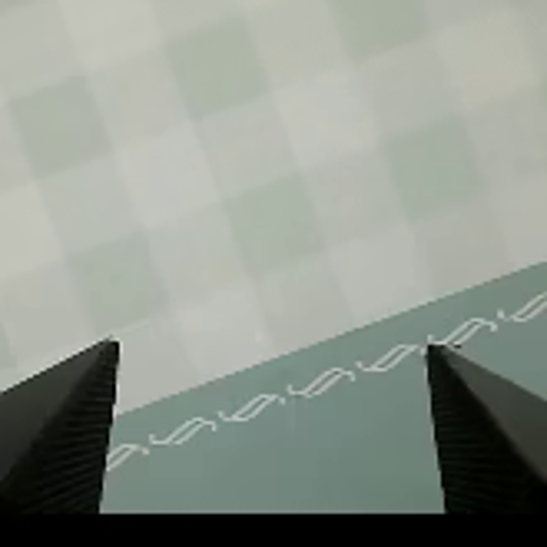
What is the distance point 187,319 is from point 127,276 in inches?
1.34

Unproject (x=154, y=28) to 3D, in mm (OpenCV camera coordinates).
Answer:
(-54, -112, 359)

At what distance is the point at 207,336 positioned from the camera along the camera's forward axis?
0.370m

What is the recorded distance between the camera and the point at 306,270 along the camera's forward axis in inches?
14.44

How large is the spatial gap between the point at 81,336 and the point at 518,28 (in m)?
0.245

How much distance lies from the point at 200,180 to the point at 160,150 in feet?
0.075

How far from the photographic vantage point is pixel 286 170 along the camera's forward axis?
0.363m

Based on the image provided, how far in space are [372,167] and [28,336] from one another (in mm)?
178

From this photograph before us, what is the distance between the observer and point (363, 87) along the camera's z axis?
359mm

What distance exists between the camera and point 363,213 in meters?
0.364

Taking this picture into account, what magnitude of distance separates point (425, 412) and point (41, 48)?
24.4 cm

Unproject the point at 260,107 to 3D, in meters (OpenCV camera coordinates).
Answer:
(-0.006, -0.076, 0.361)

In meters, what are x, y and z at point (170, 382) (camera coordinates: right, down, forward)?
(-0.048, 0.051, 0.373)

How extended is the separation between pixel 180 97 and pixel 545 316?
195mm

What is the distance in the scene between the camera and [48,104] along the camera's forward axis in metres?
0.363

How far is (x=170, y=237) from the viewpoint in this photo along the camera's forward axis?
36.7cm

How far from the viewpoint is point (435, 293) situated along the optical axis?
14.43 inches

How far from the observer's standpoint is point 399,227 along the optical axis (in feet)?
1.195
